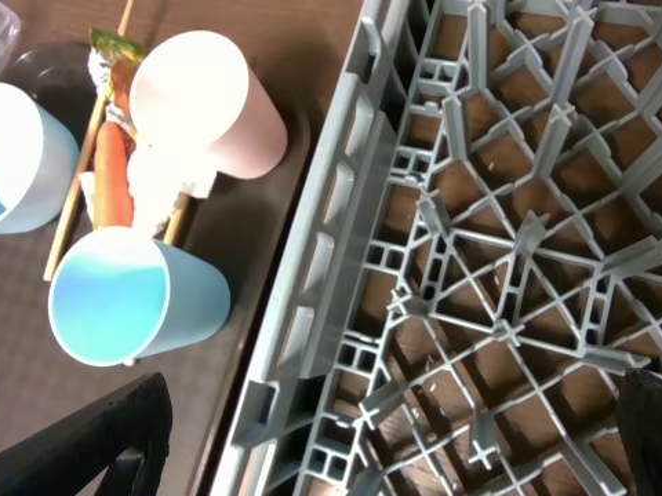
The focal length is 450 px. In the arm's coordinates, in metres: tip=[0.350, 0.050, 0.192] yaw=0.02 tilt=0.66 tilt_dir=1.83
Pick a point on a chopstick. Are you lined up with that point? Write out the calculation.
Chopstick: at (68, 212)
Spot straight below the gripper: (452, 366)
Offset right in the picture ~ -0.295 m
Offset up in the picture ~ 0.111 m
Picture right, in the arm's axes = (cos(yaw), sin(yaw)) = (cos(0.02), sin(0.02)) = (1.000, 0.020)
Picture up, in the arm's axes = (-sin(yaw), cos(yaw)) = (-0.020, 1.000)
Move = offset right * picture right + offset up * picture up = -0.295 * (1.000, 0.020) + 0.111 * (-0.020, 1.000) = (-0.297, 0.105) m
Target = tip + move = (0.350, 0.050) + (-0.297, 0.105) = (0.053, 0.155) m
Length of the move = sqrt((-0.297)**2 + 0.105**2) = 0.315 m
Lined up (within 0.02 m)? 0.315 >= 0.02, so no
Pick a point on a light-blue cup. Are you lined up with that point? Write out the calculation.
Light-blue cup: at (139, 296)
Spot straight below the gripper: (452, 366)
Offset right in the picture ~ -0.203 m
Offset up in the picture ~ 0.042 m
Picture right, in the arm's axes = (cos(yaw), sin(yaw)) = (cos(0.02), sin(0.02)) = (1.000, 0.020)
Picture up, in the arm's axes = (-sin(yaw), cos(yaw)) = (-0.020, 1.000)
Move = offset right * picture right + offset up * picture up = -0.203 * (1.000, 0.020) + 0.042 * (-0.020, 1.000) = (-0.204, 0.038) m
Target = tip + move = (0.350, 0.050) + (-0.204, 0.038) = (0.146, 0.088) m
Length of the move = sqrt((-0.204)**2 + 0.038**2) = 0.208 m
Lined up (within 0.02 m)? 0.208 >= 0.02, so no
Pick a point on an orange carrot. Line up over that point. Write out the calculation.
Orange carrot: at (115, 205)
Spot straight below the gripper: (452, 366)
Offset right in the picture ~ -0.244 m
Offset up in the picture ~ 0.111 m
Picture right, in the arm's axes = (cos(yaw), sin(yaw)) = (cos(0.02), sin(0.02)) = (1.000, 0.020)
Picture up, in the arm's axes = (-sin(yaw), cos(yaw)) = (-0.020, 1.000)
Move = offset right * picture right + offset up * picture up = -0.244 * (1.000, 0.020) + 0.111 * (-0.020, 1.000) = (-0.246, 0.106) m
Target = tip + move = (0.350, 0.050) + (-0.246, 0.106) = (0.104, 0.156) m
Length of the move = sqrt((-0.246)**2 + 0.106**2) = 0.268 m
Lined up already (within 0.02 m)? 0.268 >= 0.02, so no
